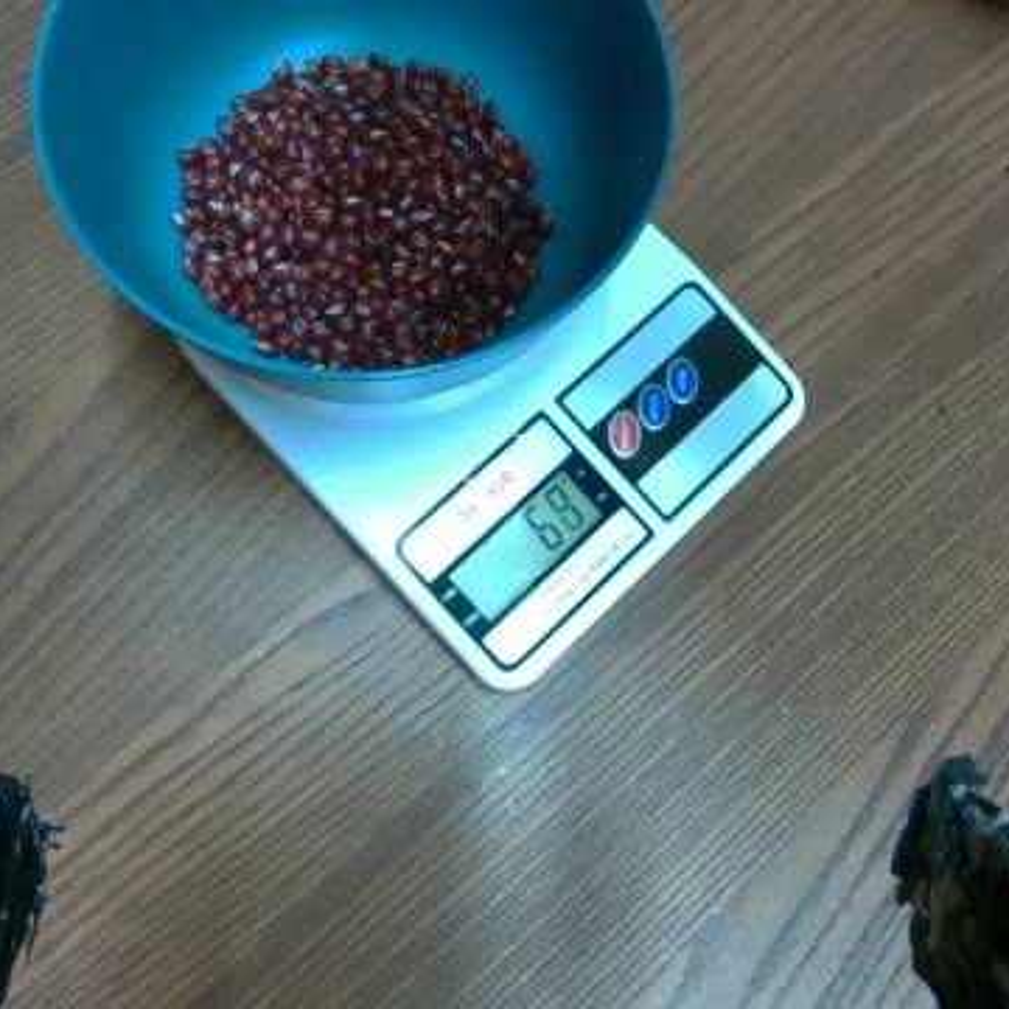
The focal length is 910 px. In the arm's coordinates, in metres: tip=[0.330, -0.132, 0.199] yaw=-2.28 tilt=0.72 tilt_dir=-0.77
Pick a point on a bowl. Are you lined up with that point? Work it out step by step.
Bowl: pixel (105, 116)
Going straight down, the gripper lands at: (446, 780)
Gap right in the image ~ -0.100 m
Gap up in the image ~ 0.180 m
Image right, in the arm's axes = (cos(yaw), sin(yaw)) = (cos(-2.28), sin(-2.28)) = (-0.651, -0.759)
Image up, in the arm's axes = (-sin(yaw), cos(yaw)) = (0.759, -0.651)
Move = gap right * image right + gap up * image up = -0.100 * (-0.651, -0.759) + 0.180 * (0.759, -0.651) = (0.202, -0.041) m
Target = tip + move = (0.330, -0.132) + (0.202, -0.041) = (0.532, -0.173) m
Length of the move = sqrt(0.202**2 + (-0.041)**2) = 0.206 m
Lined up (within 0.02 m)? 0.206 >= 0.02, so no
